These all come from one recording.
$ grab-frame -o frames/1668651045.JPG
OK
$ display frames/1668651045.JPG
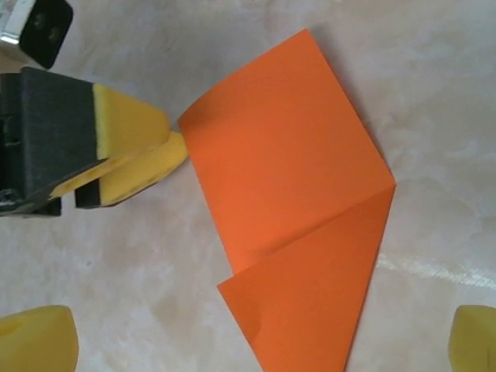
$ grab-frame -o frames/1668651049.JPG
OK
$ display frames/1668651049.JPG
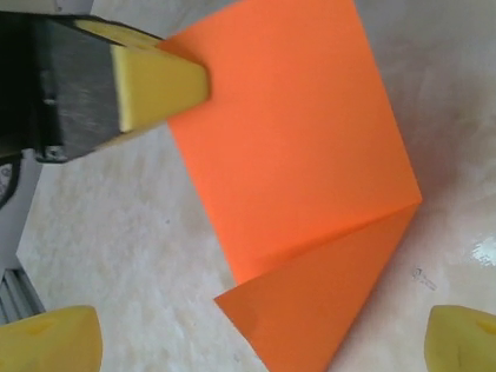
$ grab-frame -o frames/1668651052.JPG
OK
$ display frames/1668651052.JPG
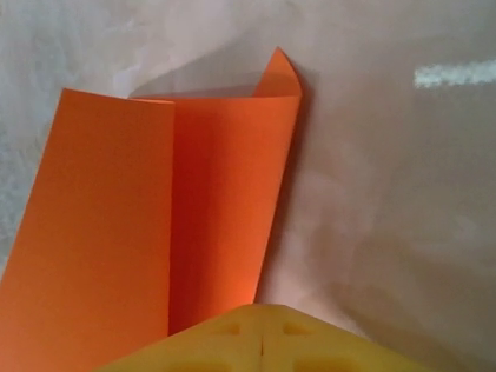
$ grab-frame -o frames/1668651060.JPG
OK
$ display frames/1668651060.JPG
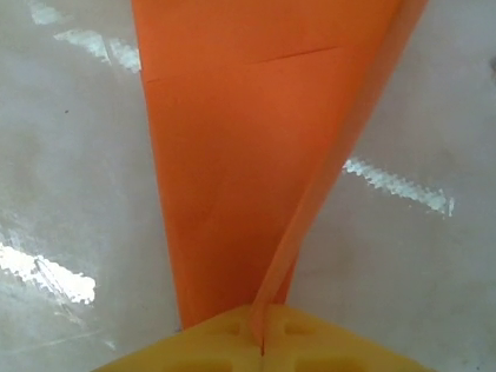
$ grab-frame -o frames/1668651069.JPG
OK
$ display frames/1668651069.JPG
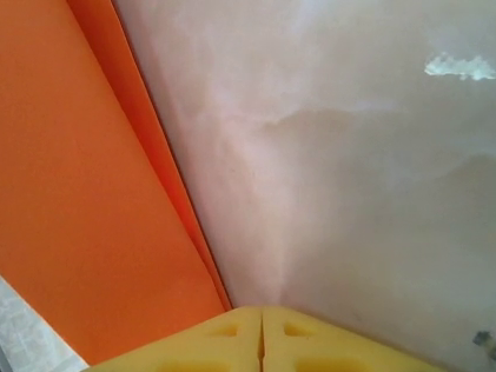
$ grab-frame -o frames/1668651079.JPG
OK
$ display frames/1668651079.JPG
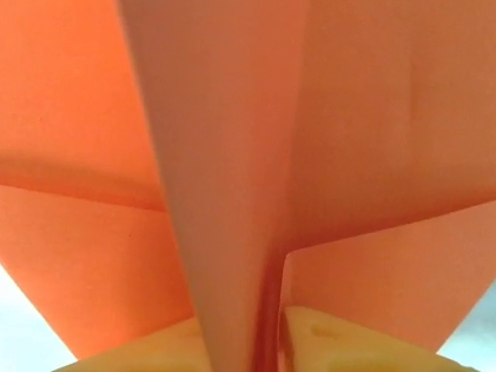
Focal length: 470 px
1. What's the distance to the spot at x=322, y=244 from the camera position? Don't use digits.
nine centimetres
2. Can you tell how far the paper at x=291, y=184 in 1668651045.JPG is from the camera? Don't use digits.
twenty-three centimetres
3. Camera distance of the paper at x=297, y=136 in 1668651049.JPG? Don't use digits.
eighteen centimetres
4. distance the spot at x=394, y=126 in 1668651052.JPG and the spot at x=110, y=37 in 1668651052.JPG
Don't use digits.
ten centimetres
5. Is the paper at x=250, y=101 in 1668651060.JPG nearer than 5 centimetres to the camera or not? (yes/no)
no
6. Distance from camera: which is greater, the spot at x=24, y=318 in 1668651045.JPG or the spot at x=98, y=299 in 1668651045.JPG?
the spot at x=98, y=299 in 1668651045.JPG
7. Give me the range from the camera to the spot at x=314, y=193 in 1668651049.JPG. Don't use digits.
eighteen centimetres
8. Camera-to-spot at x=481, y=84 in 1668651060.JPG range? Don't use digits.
nine centimetres
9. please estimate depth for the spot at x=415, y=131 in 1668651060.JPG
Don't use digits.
nine centimetres
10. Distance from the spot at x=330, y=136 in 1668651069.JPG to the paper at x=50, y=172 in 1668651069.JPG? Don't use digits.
eight centimetres
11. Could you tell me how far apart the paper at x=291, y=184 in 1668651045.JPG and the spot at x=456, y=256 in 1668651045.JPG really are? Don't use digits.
eight centimetres
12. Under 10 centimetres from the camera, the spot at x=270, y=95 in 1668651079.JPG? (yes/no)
yes
